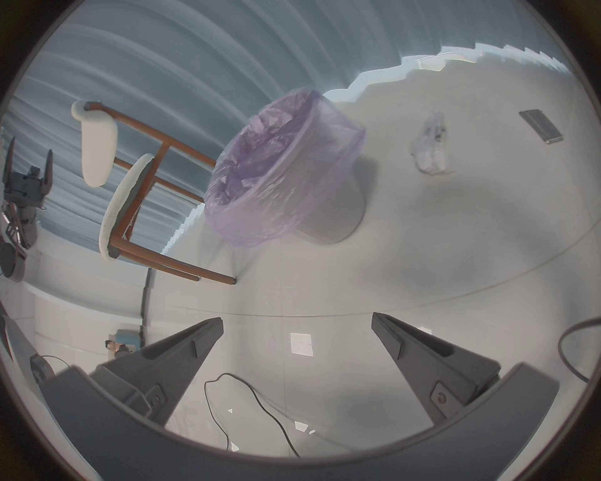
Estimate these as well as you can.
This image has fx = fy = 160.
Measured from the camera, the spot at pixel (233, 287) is 54 centimetres away.
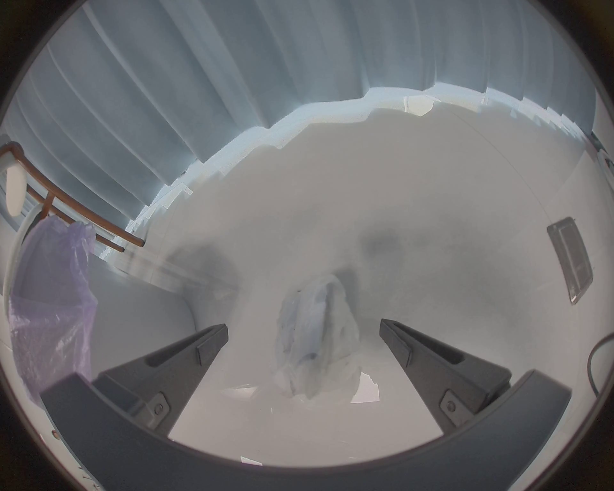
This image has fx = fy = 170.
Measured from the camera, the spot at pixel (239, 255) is 23 centimetres away.
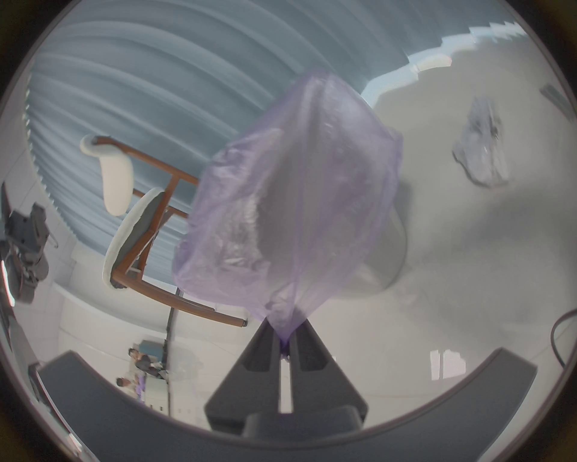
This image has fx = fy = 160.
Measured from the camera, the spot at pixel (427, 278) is 15 centimetres away.
